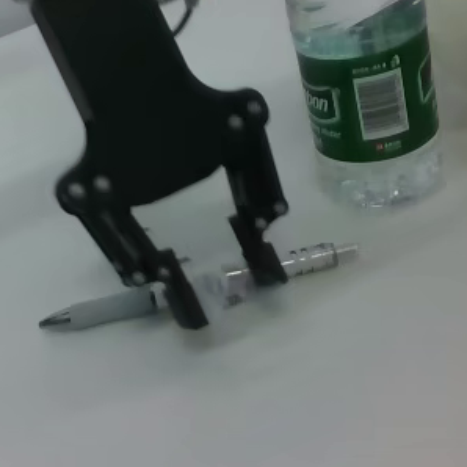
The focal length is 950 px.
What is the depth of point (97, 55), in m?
0.343
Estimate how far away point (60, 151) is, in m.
0.606
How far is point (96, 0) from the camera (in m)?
0.341
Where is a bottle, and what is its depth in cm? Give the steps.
Location: (356, 50)
Edges: (288, 18), (423, 1)
Size in pixels = sqrt((423 - 288)^2 + (18 - 1)^2) = 136 px
Actual size: about 5.8 cm
Distance = focal length * actual size / size in pixels = 950 * 5.8 / 136 = 40.5 cm
